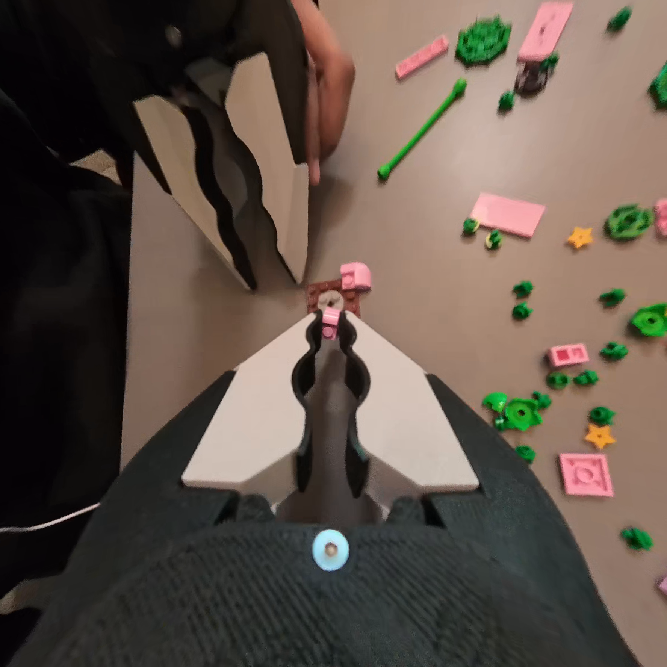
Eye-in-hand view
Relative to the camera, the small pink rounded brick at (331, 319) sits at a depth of 148 mm.
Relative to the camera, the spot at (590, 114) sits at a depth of 160 mm.
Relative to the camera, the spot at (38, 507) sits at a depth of 191 mm.
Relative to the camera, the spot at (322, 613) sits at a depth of 42 mm.
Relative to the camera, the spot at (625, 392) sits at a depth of 133 mm.
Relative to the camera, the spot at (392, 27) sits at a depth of 207 mm.
